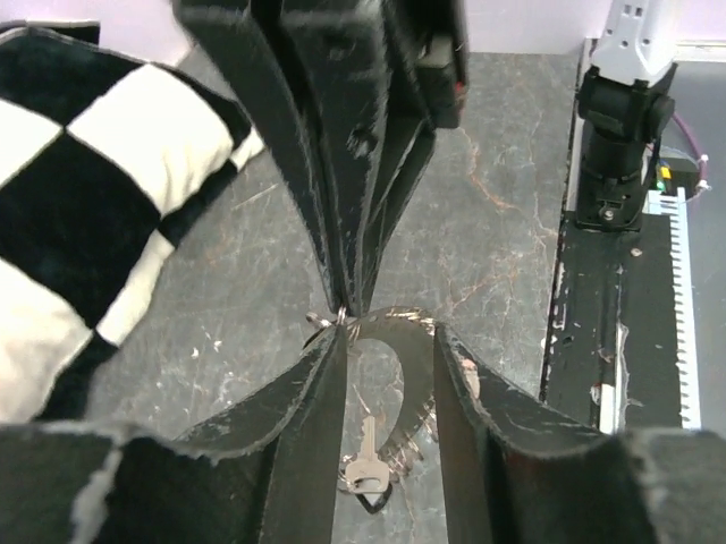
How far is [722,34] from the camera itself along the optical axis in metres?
0.685

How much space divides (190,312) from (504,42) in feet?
2.131

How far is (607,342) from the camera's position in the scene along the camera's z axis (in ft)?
1.474

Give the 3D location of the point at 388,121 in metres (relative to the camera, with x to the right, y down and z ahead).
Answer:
(0.009, -0.054, 0.176)

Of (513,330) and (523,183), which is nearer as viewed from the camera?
(513,330)

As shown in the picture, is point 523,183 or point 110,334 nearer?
point 110,334

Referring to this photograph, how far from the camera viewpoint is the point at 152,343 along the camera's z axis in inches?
21.51

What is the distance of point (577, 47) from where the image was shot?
767 millimetres

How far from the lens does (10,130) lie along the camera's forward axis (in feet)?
1.651

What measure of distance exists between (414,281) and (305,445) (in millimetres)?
458

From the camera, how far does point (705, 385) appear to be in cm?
40.7

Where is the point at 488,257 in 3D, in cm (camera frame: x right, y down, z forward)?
(14.0, -1.6, 53.7)

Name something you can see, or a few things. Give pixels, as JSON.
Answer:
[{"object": "coil", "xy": [419, 380]}]

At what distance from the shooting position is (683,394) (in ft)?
1.332

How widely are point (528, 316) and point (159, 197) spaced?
0.432 m

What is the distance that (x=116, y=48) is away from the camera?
0.842 meters

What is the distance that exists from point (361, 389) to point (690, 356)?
11.99 inches

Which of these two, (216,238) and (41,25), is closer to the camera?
(216,238)
